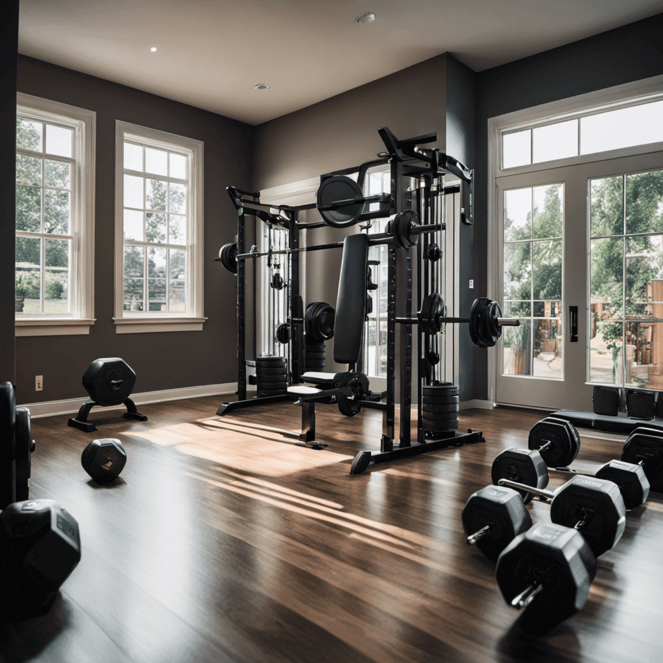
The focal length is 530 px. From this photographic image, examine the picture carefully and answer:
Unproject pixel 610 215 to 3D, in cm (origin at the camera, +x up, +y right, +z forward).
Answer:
(95, 230, 435)

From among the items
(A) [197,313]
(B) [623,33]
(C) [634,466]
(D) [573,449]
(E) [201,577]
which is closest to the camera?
(E) [201,577]

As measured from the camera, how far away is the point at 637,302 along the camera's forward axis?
421 centimetres

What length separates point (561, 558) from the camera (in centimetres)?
140

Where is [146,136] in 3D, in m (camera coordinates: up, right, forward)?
(2.03, -1.92, 5.48)

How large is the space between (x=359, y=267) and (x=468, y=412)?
2.19 metres

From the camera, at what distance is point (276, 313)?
6.33 metres

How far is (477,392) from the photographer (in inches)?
202

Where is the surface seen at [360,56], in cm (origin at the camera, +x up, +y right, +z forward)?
(248, 26, 477)

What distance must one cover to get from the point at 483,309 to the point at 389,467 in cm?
113

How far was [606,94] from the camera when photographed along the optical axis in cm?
429

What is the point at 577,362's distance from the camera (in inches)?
178

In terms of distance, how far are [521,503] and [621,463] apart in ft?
2.71

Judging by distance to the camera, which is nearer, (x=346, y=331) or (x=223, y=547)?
(x=223, y=547)

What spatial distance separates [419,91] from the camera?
16.0 ft

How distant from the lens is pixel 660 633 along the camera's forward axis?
4.79 feet

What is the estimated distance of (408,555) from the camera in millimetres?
1953

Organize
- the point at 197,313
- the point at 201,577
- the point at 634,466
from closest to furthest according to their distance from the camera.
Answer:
the point at 201,577 < the point at 634,466 < the point at 197,313

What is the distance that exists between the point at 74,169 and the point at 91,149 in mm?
251

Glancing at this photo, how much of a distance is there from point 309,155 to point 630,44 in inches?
124

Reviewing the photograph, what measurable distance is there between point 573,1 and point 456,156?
1408 millimetres

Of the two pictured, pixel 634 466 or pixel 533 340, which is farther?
pixel 533 340

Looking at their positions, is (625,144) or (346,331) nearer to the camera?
(346,331)
